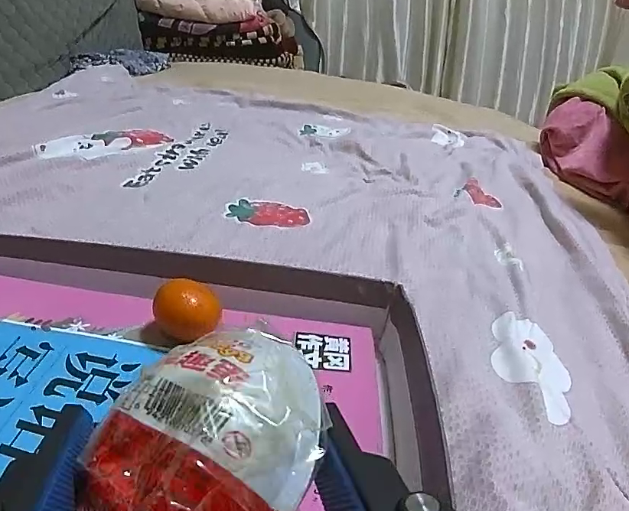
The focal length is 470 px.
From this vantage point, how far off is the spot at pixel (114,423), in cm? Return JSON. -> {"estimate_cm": 9.4}
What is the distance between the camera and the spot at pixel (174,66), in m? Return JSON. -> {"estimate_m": 1.507}
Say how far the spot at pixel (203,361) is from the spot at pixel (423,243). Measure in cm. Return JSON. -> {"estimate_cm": 33.8}
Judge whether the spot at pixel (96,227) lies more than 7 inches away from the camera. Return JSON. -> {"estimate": true}
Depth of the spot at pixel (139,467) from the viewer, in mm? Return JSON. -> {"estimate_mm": 85}
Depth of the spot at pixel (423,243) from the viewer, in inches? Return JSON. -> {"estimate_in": 16.5}
